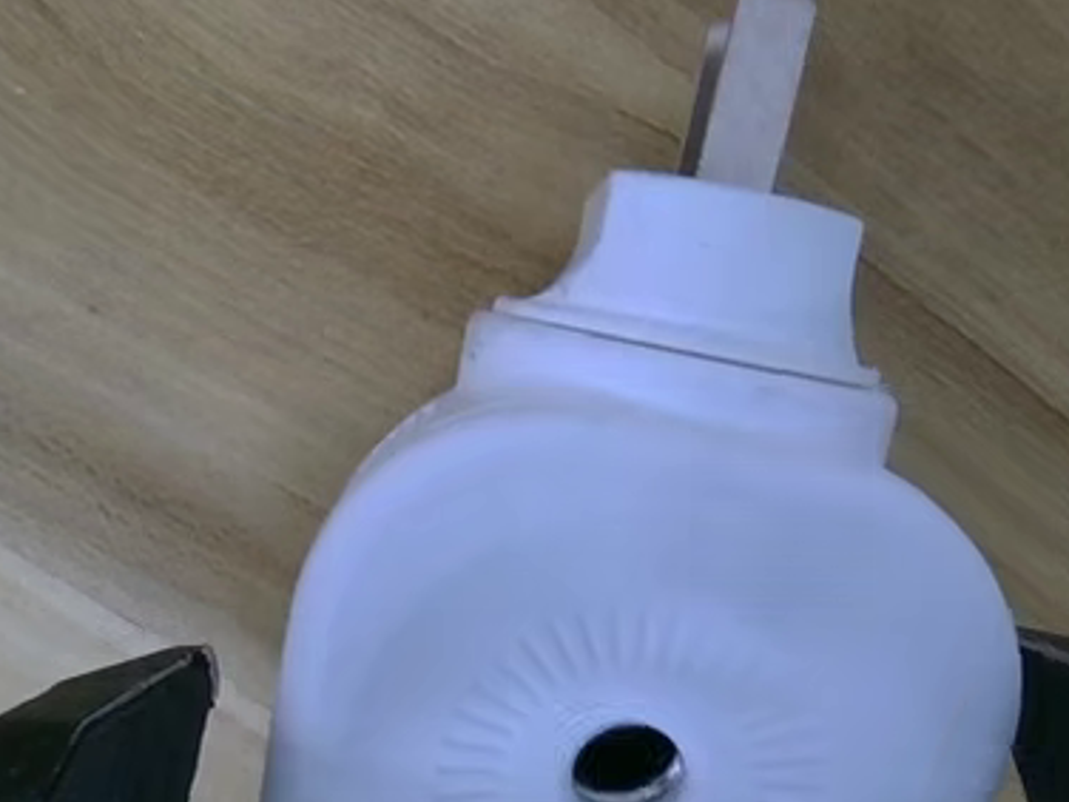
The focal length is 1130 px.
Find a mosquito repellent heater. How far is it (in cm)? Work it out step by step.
Position in the image: (638, 763)
Edges: (351, 486), (1003, 604)
Span in pixels = √((1003 - 351)² + (604 - 486)²) = 663 px
True span ≈ 5.0 cm
Depth = focal length · true span / span in pixels = 1130 · 5.0 / 663 = 8.5 cm
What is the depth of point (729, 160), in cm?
9.0
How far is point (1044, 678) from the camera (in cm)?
9.3
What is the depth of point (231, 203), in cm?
11.3
